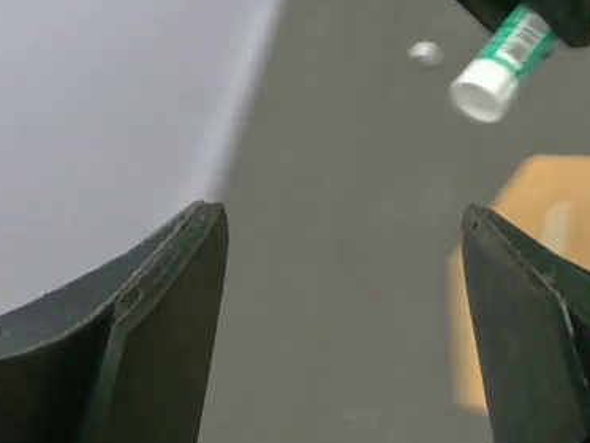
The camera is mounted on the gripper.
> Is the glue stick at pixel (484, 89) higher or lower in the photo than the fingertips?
higher
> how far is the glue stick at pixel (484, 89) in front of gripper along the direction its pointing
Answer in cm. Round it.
roughly 6 centimeters
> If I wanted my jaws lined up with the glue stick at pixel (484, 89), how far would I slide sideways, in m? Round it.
0.05 meters to the right
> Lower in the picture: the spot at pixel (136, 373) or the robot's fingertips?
the spot at pixel (136, 373)
